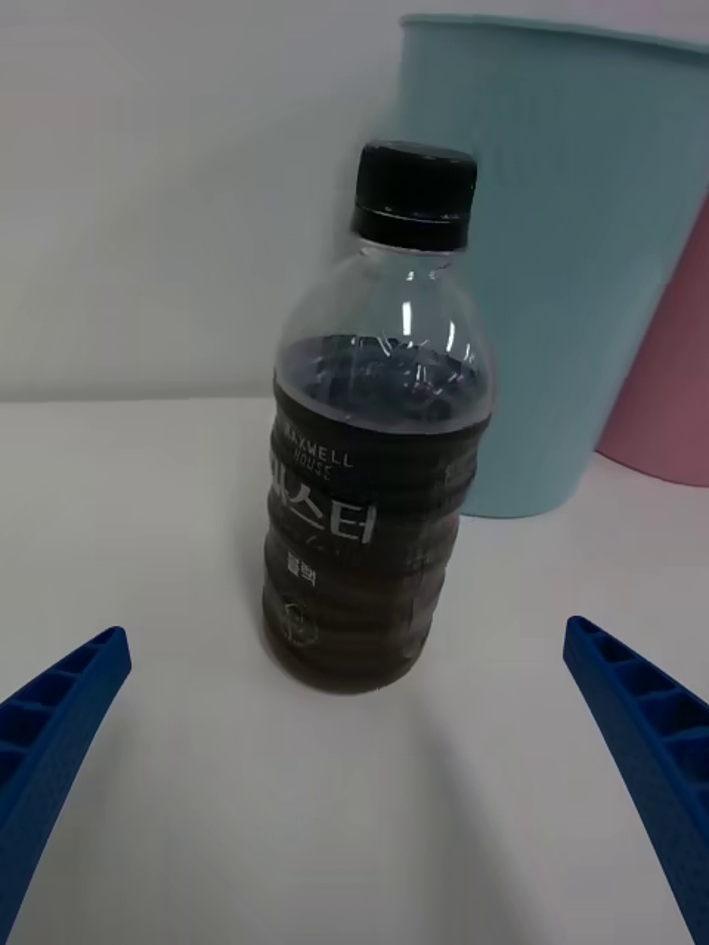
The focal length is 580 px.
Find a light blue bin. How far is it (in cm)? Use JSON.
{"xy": [593, 250], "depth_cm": 25.2}
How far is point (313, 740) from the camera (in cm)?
20.6
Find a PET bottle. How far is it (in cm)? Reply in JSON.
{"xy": [375, 443], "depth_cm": 15.8}
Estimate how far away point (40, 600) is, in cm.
24.6
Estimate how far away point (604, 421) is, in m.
0.334
